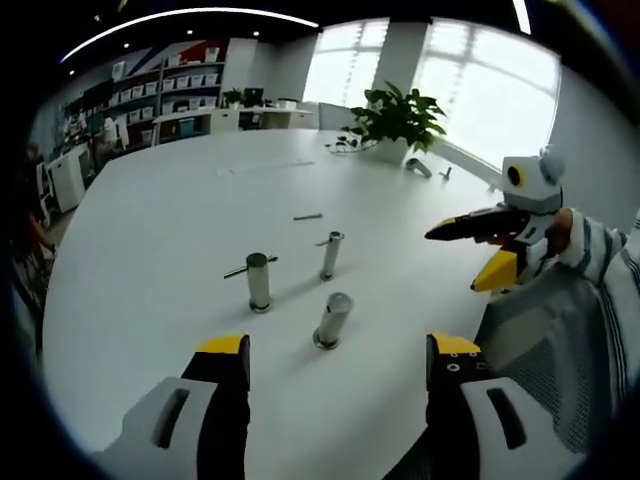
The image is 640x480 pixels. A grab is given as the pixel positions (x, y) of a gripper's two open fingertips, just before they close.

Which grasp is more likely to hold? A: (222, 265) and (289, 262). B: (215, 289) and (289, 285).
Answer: B

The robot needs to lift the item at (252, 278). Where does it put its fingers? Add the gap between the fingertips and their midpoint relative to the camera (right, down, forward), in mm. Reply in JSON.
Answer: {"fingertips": [[212, 304], [288, 267]], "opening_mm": 88, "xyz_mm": [-78, 38, 188]}

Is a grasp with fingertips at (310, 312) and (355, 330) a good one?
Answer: Yes

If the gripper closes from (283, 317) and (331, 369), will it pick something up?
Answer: No

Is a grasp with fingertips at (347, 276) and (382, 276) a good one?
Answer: No

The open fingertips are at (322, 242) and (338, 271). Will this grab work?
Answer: Yes

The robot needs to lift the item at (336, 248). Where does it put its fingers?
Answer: [[317, 248], [346, 260]]

